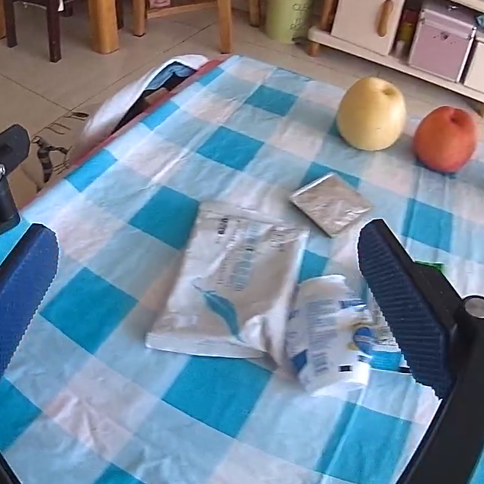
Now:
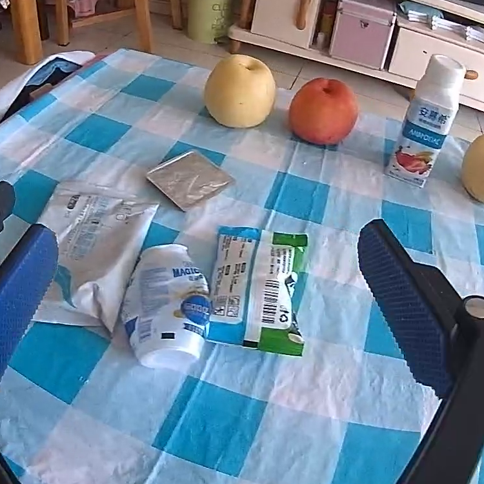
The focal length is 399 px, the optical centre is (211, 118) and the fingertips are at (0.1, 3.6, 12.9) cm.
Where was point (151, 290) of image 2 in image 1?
[319, 322]
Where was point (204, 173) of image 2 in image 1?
[347, 199]
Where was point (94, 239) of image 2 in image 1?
[251, 268]
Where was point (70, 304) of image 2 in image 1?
[237, 338]
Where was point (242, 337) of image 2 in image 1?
[398, 364]
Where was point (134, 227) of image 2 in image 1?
[290, 255]
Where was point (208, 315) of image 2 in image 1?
[373, 346]
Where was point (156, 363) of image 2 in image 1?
[323, 393]
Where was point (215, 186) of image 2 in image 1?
[358, 212]
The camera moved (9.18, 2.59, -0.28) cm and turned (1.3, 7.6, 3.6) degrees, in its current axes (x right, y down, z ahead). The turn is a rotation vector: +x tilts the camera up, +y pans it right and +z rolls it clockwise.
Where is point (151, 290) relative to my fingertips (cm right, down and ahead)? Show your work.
Match in image 1: (319, 322)
Lens distortion: too large to triangulate
Depth ≈ 25.1 cm
Right of the camera ≈ -4.0 cm
Down from the camera ≈ 11.6 cm
Offset = (right, down, depth) − fingertips = (-4.0, 11.6, 25.1) − (0.1, 3.6, 12.9) = (-4.1, 8.0, 12.2) cm
Between the fingers? no
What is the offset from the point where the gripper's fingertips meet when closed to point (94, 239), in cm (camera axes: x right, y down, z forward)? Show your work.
Match in image 1: (251, 268)
Lens distortion: too large to triangulate
Depth ≈ 29.5 cm
Right of the camera ≈ -9.2 cm
Down from the camera ≈ 9.5 cm
Offset = (right, down, depth) − fingertips = (-9.2, 9.5, 29.5) − (0.1, 3.6, 12.9) = (-9.3, 5.9, 16.6) cm
Between the fingers? no
